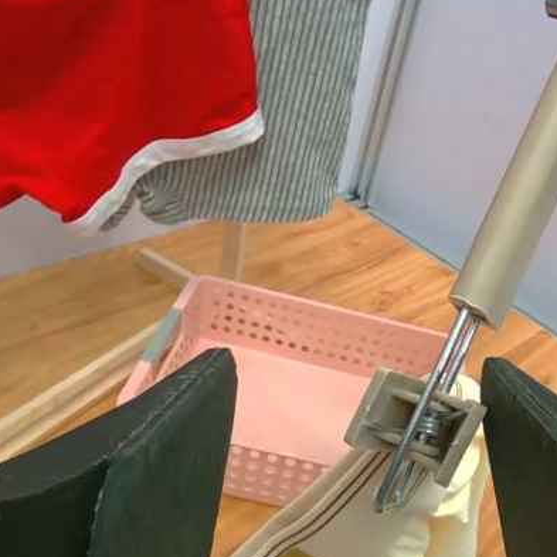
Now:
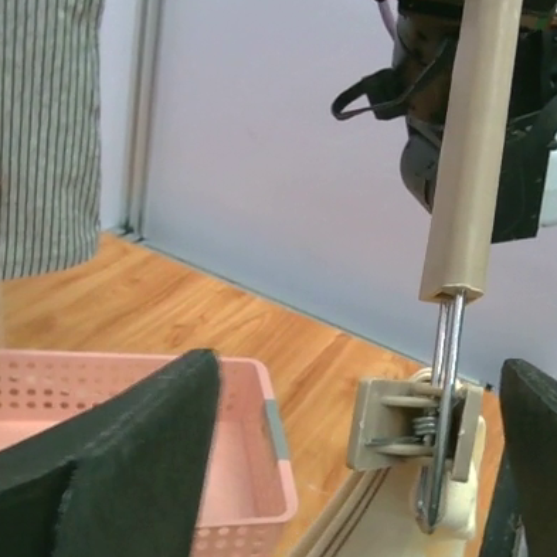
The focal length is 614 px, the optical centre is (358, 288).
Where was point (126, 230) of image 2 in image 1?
[354, 196]
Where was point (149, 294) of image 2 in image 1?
[365, 258]
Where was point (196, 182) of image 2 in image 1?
[425, 159]
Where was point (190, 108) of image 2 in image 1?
[433, 87]
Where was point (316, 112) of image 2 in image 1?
hidden
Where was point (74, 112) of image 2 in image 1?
[334, 81]
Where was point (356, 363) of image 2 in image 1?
[552, 362]
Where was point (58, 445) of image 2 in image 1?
on the gripper
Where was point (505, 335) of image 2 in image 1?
out of view
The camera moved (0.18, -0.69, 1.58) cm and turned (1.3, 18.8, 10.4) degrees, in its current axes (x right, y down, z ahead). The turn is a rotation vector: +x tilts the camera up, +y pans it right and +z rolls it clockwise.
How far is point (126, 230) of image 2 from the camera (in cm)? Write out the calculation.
In image 1: (354, 196)
Lens distortion: small
Without the rotation = (354, 196) rotated by (-1.3, -18.8, -10.4) degrees = (129, 226)
Parallax in y = 226 - 230 = -4 px, too small to triangulate
Depth ≈ 104.6 cm
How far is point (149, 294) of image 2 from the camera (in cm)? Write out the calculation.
In image 1: (365, 258)
Lens distortion: small
Without the rotation = (365, 258) rotated by (-1.3, -18.8, -10.4) degrees = (153, 289)
Parallax in y = 289 - 294 = -5 px, too small to triangulate
Depth ≈ 85.1 cm
